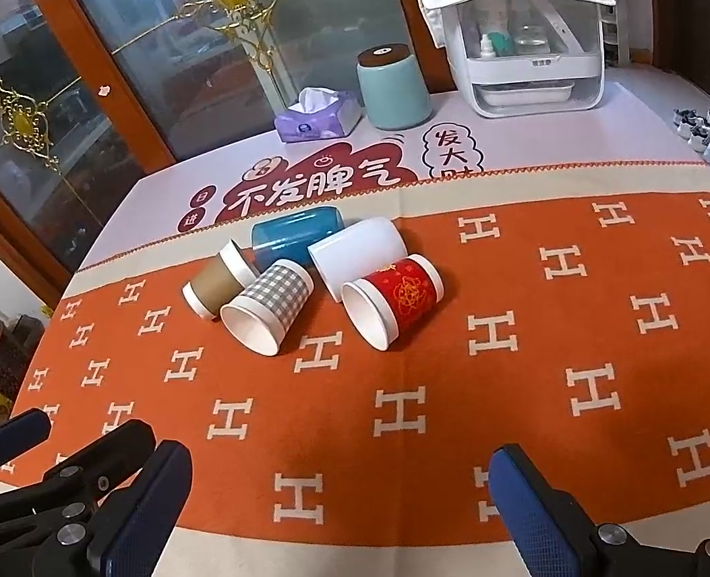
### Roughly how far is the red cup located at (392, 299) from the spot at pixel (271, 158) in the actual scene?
0.508m

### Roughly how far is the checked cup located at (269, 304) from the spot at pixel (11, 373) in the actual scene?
1.467m

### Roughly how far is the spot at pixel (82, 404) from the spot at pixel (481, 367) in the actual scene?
0.523m

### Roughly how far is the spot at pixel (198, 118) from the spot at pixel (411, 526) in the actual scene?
0.925m

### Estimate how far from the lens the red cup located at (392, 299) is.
0.368m

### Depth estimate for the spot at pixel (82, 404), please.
0.478m

